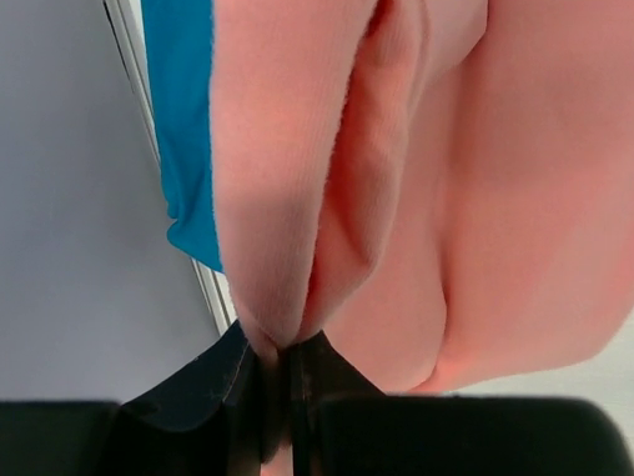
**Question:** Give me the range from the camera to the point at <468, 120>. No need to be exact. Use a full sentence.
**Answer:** Seen from the camera, the point at <468, 120> lies at a depth of 7 inches.

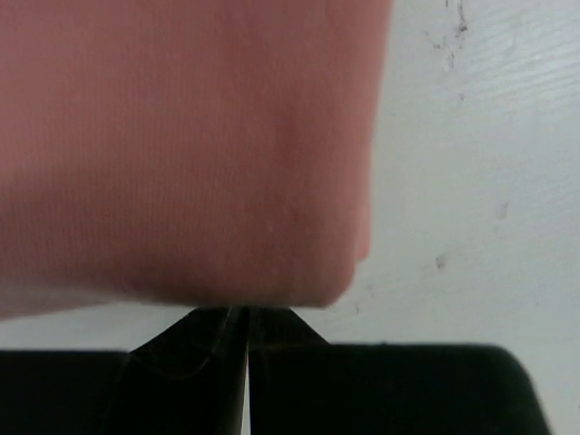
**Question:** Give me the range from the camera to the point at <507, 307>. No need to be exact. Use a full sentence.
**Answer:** Seen from the camera, the point at <507, 307> lies at a depth of 8 inches.

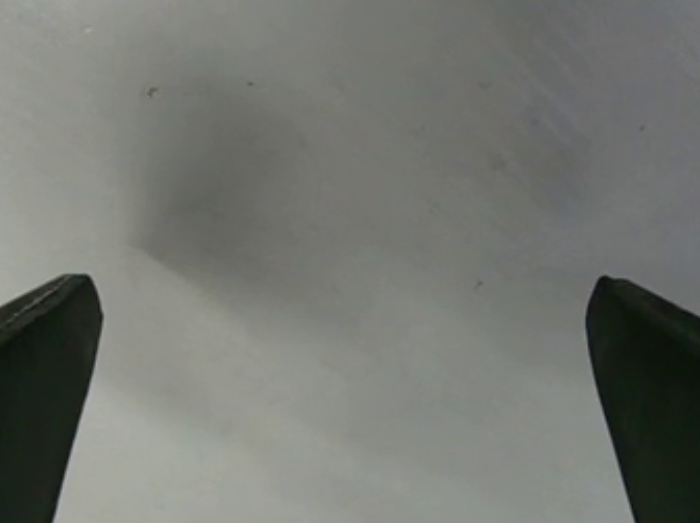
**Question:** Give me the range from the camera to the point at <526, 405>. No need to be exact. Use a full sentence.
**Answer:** Seen from the camera, the point at <526, 405> lies at a depth of 8 inches.

